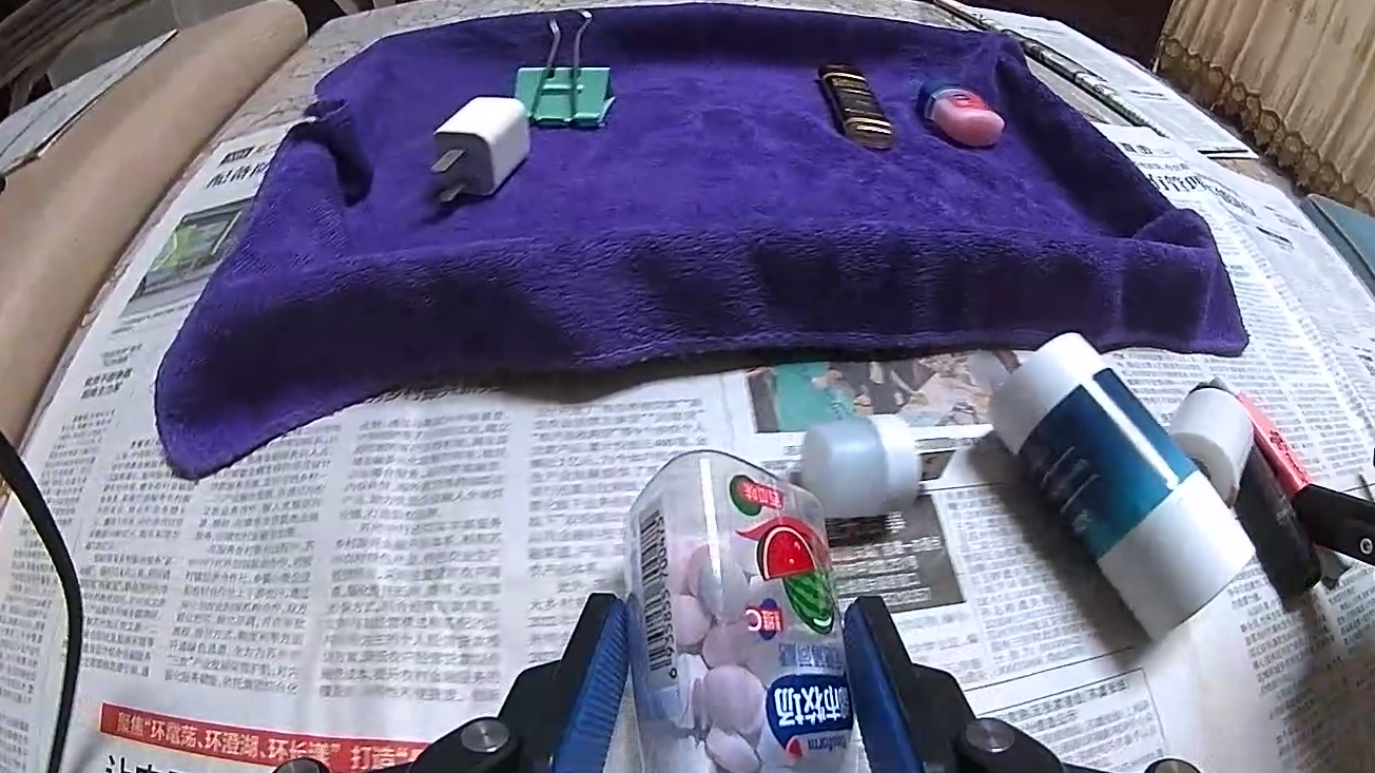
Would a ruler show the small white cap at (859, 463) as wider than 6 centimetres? no
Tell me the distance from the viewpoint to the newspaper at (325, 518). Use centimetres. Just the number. 13.5
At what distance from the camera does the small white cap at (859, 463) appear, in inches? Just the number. 5.4
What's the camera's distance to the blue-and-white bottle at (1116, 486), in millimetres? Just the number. 131
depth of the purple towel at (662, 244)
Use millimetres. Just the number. 149
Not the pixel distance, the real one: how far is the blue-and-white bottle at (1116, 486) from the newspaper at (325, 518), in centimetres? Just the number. 18.8
